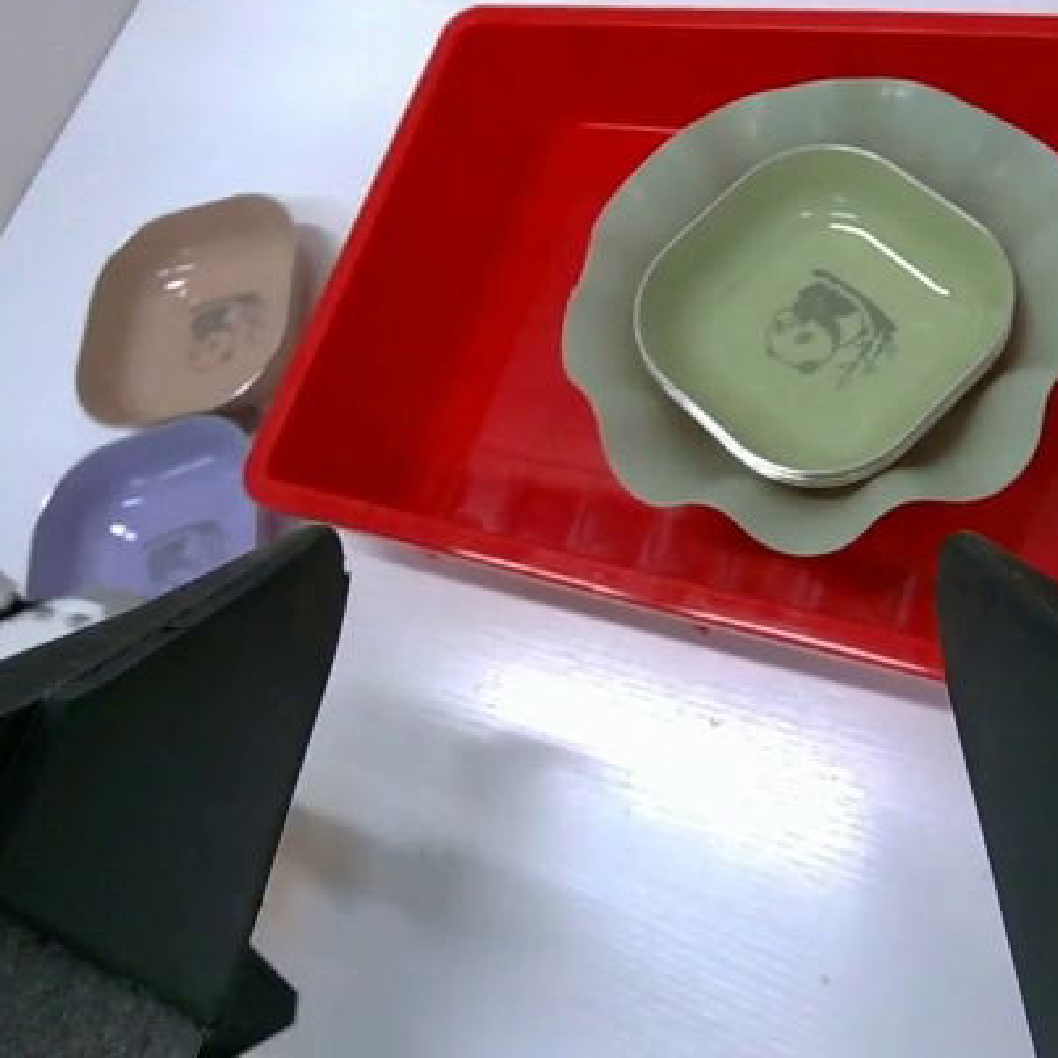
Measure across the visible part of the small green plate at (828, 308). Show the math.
True size ≈ 14.4 cm
Opposite edges: (707, 428), (939, 195)
Apparent size = √((939 − 707)² + (428 − 195)²) = 329 px
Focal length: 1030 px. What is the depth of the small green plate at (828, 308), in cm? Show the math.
Depth = focal length × true size / apparent size = 1030 × 14.4 / 329 = 45.1 cm
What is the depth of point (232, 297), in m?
0.63
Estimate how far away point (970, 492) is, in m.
0.39
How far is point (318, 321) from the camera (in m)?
0.50
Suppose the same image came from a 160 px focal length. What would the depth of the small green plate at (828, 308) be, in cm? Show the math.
Depth = focal length × true size / apparent size = 160 × 14.4 / 329 = 7.0 cm
